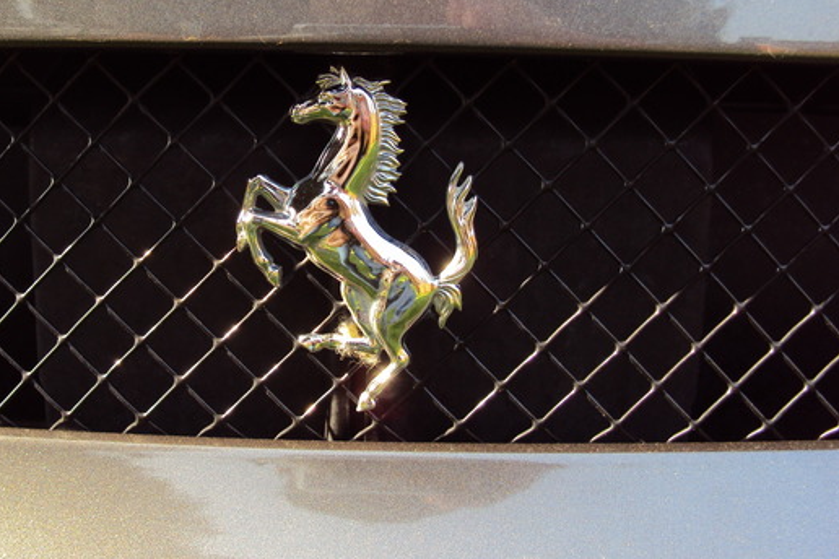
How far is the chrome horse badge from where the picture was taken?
0.380 m
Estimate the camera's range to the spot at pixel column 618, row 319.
0.423 m
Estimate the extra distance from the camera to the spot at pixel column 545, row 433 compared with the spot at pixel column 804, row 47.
0.064 m
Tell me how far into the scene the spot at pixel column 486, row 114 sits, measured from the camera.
0.399 m
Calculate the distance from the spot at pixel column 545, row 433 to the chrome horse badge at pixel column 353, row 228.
0.117 m
